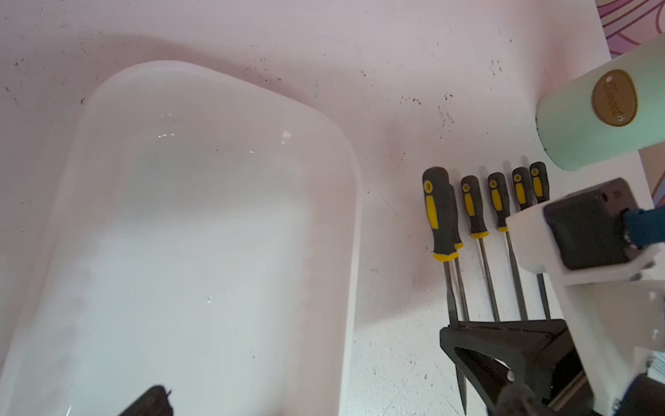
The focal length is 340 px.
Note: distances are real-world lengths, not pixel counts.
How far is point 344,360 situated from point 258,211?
0.397ft

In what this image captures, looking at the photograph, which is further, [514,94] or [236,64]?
[514,94]

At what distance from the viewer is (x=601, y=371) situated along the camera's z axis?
0.507 feet

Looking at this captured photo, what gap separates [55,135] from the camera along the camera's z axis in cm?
21.8

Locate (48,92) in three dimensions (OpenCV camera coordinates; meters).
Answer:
(-0.187, -0.071, 0.222)

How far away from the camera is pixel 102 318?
0.685 ft

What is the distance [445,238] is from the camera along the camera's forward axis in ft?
0.928

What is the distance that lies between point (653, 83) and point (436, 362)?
33.7cm

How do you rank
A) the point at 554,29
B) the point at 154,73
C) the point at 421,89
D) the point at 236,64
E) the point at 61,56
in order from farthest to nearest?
the point at 554,29 > the point at 421,89 > the point at 236,64 > the point at 61,56 > the point at 154,73

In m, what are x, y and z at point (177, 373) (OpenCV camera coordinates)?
(-0.103, 0.103, 0.220)

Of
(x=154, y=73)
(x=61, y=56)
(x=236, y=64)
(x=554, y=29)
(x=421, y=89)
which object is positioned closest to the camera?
(x=154, y=73)

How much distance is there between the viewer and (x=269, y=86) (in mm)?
292

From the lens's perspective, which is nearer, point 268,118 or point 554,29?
point 268,118

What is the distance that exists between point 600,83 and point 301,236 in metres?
0.375

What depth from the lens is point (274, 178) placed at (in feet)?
0.898

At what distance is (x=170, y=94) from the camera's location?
0.691ft

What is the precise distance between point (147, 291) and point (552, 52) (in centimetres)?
59.2

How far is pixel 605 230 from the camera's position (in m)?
0.152

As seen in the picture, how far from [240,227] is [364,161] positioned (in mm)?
131

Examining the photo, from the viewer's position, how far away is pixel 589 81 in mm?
397

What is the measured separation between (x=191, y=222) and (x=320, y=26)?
0.215 m

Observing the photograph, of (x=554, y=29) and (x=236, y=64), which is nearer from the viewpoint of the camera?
(x=236, y=64)

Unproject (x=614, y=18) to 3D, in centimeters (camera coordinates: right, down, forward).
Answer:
(51.6, -32.3, 62.3)
